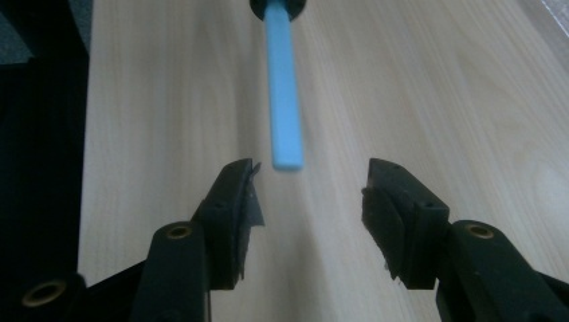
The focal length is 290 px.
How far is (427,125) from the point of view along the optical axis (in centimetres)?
18.0

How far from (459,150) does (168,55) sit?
0.188 metres

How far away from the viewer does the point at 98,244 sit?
13.6cm

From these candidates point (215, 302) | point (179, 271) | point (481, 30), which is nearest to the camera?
point (179, 271)

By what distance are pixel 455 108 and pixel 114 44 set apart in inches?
8.64

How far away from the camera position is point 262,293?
0.135 metres

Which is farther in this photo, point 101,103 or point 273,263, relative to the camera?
point 101,103

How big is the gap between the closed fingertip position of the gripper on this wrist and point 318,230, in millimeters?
48

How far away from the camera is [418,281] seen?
7.5 centimetres

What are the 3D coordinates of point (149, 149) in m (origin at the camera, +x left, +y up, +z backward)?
(0.072, 0.006, -0.156)

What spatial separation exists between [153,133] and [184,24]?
3.18 inches

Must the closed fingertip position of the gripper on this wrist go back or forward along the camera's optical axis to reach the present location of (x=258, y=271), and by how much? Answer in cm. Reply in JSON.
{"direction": "forward", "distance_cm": 2.7}

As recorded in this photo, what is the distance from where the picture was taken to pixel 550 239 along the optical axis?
0.160 meters

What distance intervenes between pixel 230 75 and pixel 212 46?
26 millimetres

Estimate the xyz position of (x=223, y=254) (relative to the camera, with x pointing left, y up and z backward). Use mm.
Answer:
(15, -23, -72)

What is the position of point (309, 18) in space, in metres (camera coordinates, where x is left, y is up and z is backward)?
(-0.018, 0.101, -0.205)

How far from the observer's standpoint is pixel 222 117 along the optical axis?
168 mm

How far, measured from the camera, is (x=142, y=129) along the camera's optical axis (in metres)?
0.160

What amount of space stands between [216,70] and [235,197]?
0.126 m

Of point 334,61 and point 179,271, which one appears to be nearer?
point 179,271

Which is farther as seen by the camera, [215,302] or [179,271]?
[215,302]

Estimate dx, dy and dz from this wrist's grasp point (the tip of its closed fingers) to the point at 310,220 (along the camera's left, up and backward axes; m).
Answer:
(-0.005, -0.024, -0.038)

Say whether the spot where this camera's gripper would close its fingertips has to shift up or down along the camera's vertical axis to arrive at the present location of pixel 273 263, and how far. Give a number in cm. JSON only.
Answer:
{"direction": "down", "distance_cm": 4.3}

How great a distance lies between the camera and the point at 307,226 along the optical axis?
0.150 meters

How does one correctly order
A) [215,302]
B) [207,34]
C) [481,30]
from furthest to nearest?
1. [481,30]
2. [207,34]
3. [215,302]

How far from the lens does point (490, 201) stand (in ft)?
0.542

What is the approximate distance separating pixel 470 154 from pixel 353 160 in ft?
0.242
